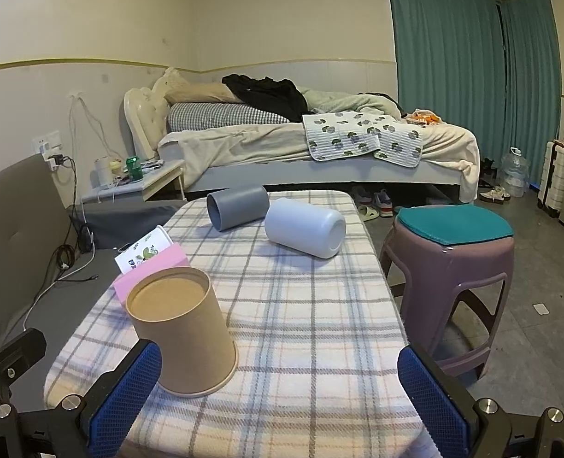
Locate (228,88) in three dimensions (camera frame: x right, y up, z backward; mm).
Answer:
(-364, 981, -1774)

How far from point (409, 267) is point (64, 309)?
3.004 feet

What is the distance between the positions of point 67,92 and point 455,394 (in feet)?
5.173

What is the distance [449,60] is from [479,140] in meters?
1.045

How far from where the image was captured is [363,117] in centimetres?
155.2

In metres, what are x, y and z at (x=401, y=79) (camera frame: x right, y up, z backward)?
(1.288, 1.681, -2.619)

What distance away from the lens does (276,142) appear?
155.1 cm

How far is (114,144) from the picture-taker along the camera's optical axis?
1386 mm

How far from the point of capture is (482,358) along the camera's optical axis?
58.8 cm

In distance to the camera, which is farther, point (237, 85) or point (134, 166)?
point (237, 85)

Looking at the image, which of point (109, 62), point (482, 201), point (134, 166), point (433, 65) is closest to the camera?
point (134, 166)

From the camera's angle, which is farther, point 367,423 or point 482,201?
point 482,201

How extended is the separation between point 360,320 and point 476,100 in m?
3.625

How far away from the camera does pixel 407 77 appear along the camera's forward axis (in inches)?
102.53

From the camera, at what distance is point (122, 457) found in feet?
0.553

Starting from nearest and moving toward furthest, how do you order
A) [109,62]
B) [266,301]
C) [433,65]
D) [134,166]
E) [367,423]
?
[367,423], [266,301], [134,166], [109,62], [433,65]

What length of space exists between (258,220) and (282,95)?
1.457 meters

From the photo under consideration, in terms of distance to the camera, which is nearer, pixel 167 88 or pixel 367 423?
pixel 367 423

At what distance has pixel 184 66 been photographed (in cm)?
228.3

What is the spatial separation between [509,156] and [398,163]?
170.0 centimetres

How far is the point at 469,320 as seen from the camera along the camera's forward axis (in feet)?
2.849

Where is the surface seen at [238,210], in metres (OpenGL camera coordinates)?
(-0.076, 0.033, -0.498)

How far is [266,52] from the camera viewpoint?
2574 millimetres
